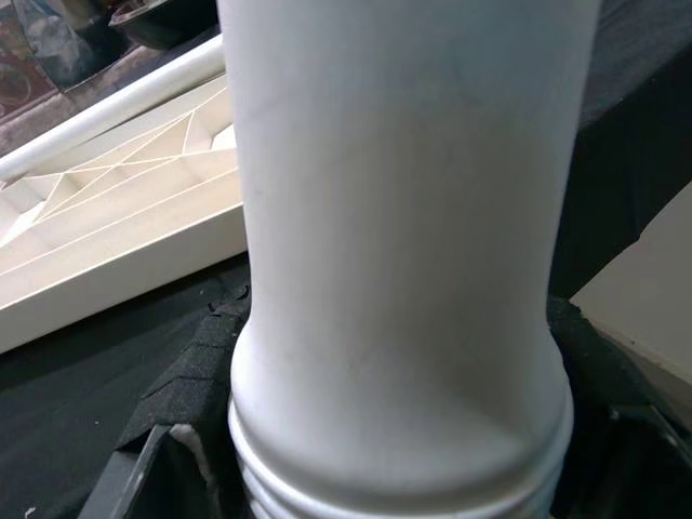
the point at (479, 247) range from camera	2 inches.
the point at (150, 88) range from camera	19 inches.
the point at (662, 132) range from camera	10 inches.
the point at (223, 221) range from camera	11 inches.
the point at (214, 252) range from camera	11 inches.
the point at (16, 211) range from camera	19 inches.
